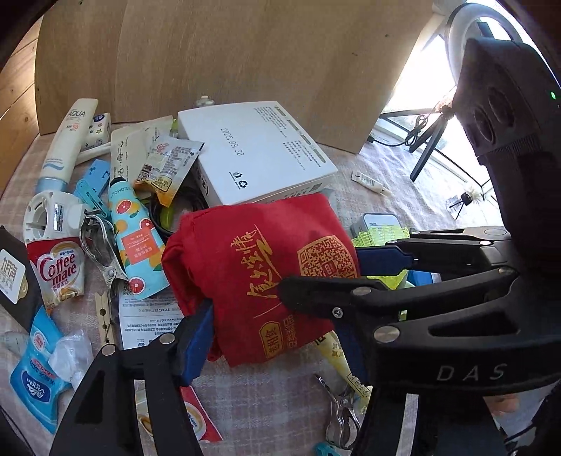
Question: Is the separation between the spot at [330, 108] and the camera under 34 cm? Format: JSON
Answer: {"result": true}

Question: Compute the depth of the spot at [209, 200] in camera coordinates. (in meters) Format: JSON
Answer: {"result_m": 0.168}

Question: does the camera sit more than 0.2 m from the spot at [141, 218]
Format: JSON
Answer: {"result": false}

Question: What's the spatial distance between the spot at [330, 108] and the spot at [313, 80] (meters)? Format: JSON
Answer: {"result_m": 0.049}

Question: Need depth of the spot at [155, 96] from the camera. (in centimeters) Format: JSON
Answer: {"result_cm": 19.4}

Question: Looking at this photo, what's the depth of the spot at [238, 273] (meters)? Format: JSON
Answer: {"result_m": 0.104}

